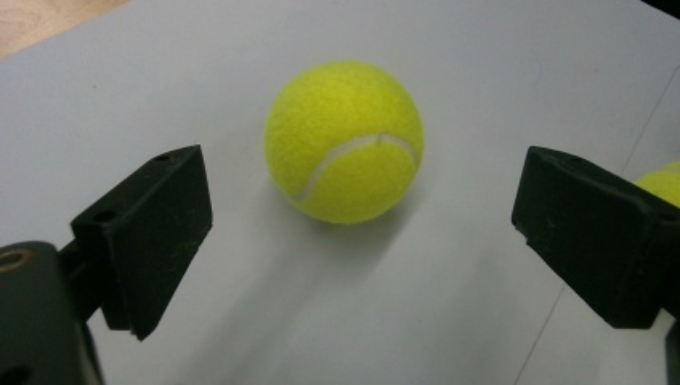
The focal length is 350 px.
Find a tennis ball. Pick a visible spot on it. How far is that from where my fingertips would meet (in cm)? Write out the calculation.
Where the fingertips would meet: pixel (355, 177), depth: about 10.8 cm
Tennis ball: pixel (344, 132), depth: about 11.7 cm
Forward = object depth - fingertip depth = 11.7 - 10.8 = 0.9 cm
Right of the fingertips: about -0.3 cm
Down from the fingertips: about -1.6 cm
Total distance = sqrt(forward^2 + right^2 + down^2) = sqrt(0.9^2 + (-0.3)^2 + (-1.6)^2) = 1.9 cm
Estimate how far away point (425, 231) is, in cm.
17.0
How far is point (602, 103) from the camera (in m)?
0.227
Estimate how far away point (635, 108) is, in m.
0.228
